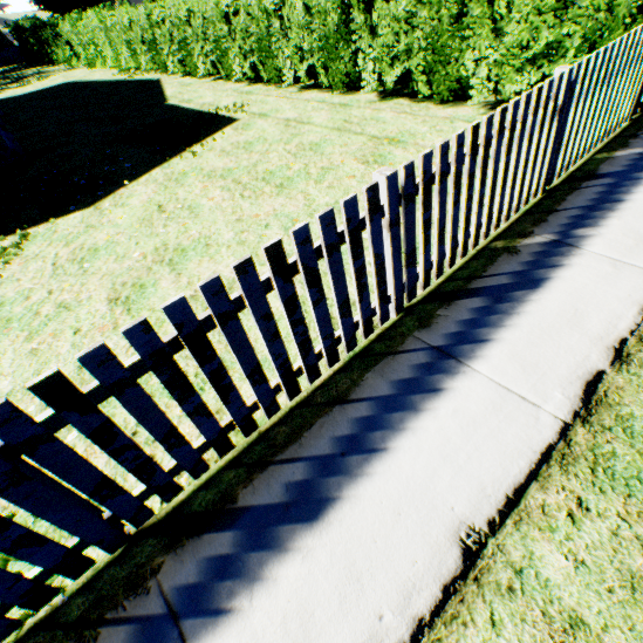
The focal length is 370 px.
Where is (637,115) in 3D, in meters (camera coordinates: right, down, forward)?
(4.62, -3.01, 5.16)

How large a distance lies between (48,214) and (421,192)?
6530mm

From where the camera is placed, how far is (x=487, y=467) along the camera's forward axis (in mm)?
2149

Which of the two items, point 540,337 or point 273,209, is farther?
point 273,209

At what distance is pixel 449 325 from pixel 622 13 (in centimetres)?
496

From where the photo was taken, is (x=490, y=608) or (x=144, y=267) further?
(x=144, y=267)

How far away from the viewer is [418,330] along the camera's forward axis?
298 centimetres

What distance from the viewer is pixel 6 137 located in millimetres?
9013

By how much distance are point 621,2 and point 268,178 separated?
5102mm

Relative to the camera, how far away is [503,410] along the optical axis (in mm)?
2372

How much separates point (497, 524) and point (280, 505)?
3.89 ft

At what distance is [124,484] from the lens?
8.67 ft

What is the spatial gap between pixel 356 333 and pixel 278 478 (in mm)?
1349

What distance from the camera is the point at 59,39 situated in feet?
79.8

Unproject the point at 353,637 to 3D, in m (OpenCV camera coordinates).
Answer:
(0.15, 1.44, 1.76)

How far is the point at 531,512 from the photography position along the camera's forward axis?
1.95 meters

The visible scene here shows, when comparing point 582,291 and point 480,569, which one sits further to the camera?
point 582,291

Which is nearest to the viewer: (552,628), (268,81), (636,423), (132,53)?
(552,628)

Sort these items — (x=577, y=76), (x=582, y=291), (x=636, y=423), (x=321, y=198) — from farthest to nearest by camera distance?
(x=321, y=198) > (x=577, y=76) > (x=582, y=291) > (x=636, y=423)

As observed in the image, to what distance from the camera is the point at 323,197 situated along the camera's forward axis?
5.15 m

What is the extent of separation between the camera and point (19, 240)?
590 centimetres

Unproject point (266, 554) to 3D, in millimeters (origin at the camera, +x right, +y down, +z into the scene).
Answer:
(-289, 1243, 2071)

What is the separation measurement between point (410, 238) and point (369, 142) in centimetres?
427
